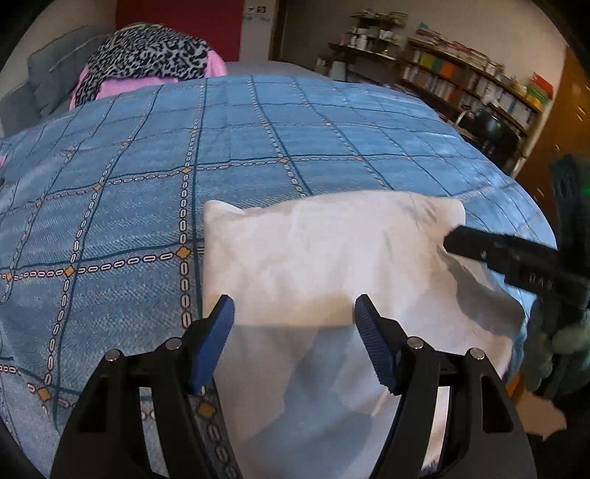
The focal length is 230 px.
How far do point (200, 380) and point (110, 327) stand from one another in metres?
0.120

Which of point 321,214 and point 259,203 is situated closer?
point 321,214

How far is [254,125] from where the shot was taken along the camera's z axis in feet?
1.183

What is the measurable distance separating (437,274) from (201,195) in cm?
24.0

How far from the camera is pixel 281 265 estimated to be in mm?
138

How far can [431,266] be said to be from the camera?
15.9 cm

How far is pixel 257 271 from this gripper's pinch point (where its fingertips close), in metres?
0.027

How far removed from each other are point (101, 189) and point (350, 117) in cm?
51.4

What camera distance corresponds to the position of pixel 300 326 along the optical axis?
121 mm

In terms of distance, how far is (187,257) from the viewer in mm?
178

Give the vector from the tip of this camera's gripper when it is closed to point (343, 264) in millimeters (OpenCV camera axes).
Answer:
(33, -20, 13)

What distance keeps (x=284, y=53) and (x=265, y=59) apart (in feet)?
1.896

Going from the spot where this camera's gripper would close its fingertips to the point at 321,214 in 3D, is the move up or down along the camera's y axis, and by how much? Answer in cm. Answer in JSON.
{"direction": "up", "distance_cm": 5.4}

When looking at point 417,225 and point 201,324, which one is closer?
point 201,324

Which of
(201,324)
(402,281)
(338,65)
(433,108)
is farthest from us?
(338,65)

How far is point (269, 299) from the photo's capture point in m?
0.126

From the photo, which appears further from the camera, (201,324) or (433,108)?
(433,108)

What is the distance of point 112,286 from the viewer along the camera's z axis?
144 mm

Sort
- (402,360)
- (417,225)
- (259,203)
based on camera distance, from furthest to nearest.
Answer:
(259,203) → (417,225) → (402,360)

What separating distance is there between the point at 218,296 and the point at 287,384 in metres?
0.064

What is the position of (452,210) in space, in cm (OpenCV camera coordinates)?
(16.2, -3.1, 18.5)

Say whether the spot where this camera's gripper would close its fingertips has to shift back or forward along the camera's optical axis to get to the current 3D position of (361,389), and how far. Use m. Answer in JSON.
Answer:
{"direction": "back", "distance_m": 0.026}

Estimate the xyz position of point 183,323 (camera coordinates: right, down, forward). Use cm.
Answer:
(-7.8, 5.9, 14.1)

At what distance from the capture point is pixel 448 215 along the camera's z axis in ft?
0.597

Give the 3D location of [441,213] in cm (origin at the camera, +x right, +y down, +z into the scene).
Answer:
(14.4, -2.7, 18.2)

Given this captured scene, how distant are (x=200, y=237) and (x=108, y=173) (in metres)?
0.198

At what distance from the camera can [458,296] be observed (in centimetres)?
14.7
